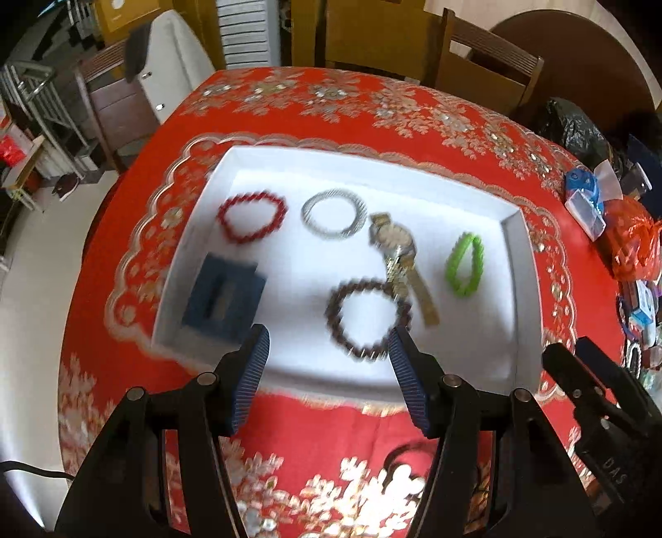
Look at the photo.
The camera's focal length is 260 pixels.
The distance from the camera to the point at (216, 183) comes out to 22.2 cm.
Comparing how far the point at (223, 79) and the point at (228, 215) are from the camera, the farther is the point at (223, 79).
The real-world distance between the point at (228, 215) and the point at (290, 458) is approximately 22.7 cm.
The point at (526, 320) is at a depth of 20.0 cm.
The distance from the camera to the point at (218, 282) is 18.7 cm.
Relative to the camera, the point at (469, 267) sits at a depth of 23.1 cm.
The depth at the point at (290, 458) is 16.2 cm.
